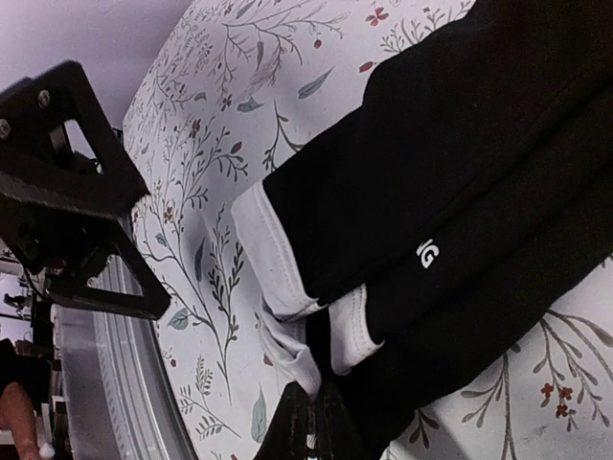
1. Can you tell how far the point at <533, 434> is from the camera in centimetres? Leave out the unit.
6.8
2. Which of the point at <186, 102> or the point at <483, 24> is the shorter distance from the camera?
point at <483, 24>
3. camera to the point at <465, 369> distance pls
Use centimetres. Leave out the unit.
7.9
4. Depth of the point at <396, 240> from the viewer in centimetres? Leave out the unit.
9.1
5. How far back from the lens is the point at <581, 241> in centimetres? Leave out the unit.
6.3
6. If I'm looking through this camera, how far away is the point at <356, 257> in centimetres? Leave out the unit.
9.8
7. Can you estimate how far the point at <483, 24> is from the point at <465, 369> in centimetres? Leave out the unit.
11.3
